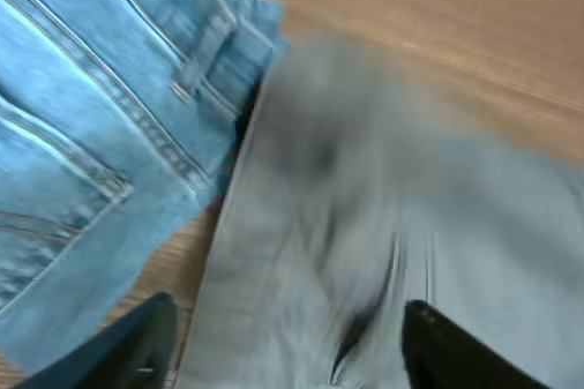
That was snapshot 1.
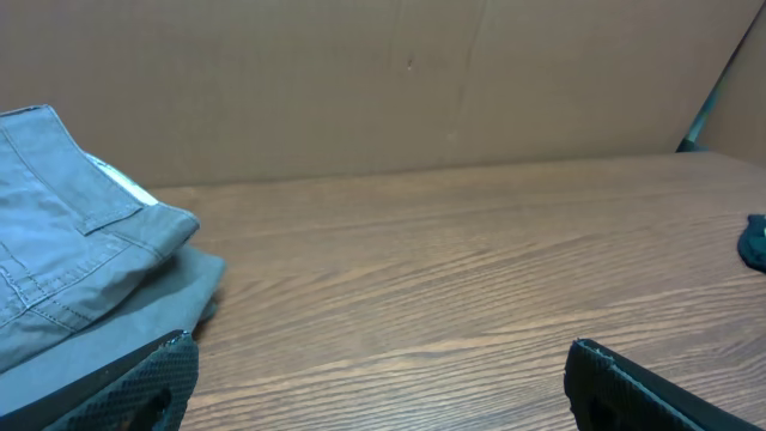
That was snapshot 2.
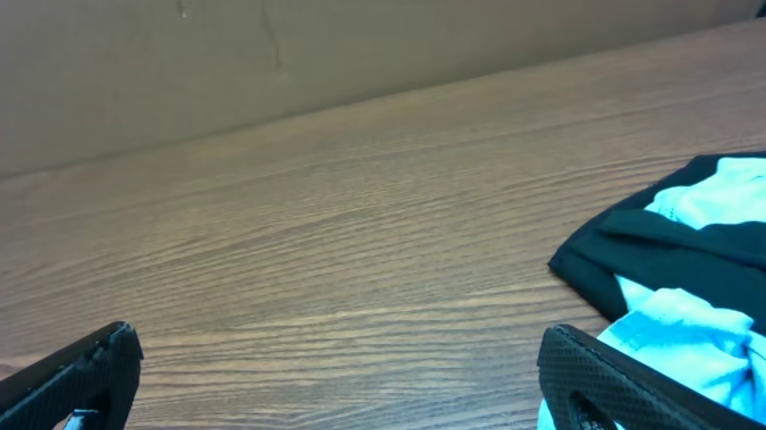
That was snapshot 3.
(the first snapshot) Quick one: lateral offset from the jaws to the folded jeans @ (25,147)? 0.128m to the left.
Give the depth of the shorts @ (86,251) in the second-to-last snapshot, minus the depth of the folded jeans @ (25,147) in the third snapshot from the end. 0.075m.
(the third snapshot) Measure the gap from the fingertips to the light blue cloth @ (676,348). Approximately 0.206m.
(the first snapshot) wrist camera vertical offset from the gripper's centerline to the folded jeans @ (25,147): 0.008m up.
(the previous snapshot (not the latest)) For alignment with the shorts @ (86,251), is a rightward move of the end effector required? No.
